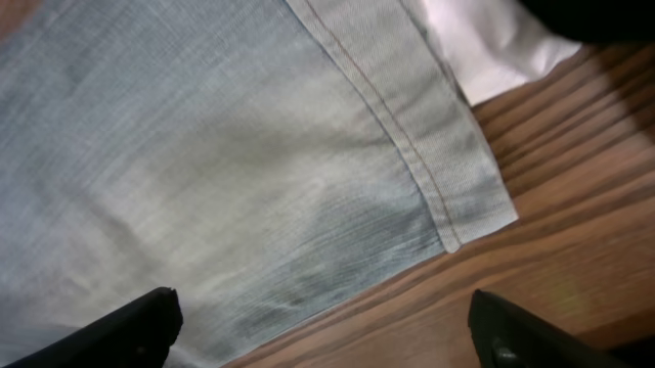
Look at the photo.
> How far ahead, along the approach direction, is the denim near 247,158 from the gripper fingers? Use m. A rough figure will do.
~0.09m.
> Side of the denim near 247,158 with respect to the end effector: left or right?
Left.
